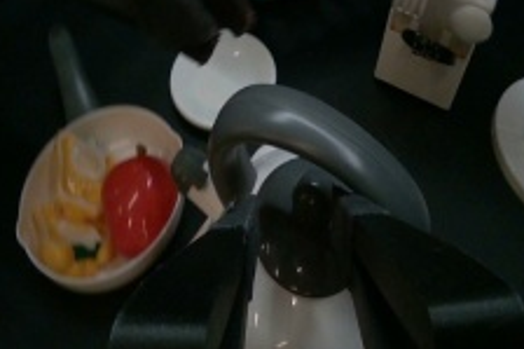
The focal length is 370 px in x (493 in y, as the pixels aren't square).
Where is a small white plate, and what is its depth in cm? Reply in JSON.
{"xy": [200, 92], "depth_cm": 35.9}
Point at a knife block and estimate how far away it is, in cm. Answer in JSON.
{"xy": [447, 15], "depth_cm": 27.8}
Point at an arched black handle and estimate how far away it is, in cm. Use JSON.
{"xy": [288, 118], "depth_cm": 13.6}
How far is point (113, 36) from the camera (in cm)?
40.5
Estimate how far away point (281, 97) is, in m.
0.141
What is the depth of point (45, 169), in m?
0.293
